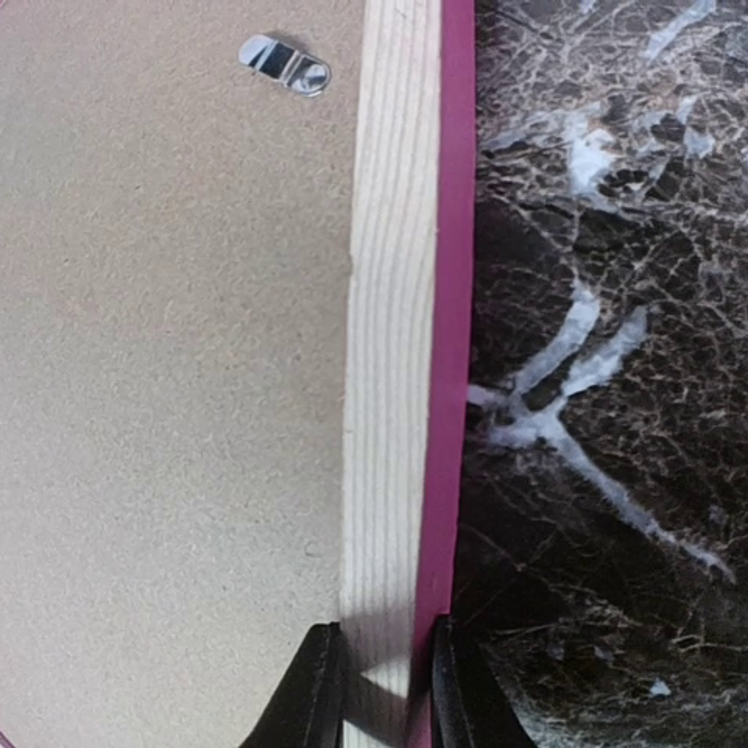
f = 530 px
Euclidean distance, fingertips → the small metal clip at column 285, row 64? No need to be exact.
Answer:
The small metal clip at column 285, row 64 is 0.13 meters away.
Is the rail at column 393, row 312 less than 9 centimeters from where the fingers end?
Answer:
yes
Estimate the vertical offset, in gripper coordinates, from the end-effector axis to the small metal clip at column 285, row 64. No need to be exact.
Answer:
Move 0.11 meters up.
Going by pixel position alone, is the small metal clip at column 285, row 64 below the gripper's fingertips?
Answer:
No.
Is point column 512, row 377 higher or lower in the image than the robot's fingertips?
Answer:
In the image, point column 512, row 377 appears higher than the robot's fingertips.
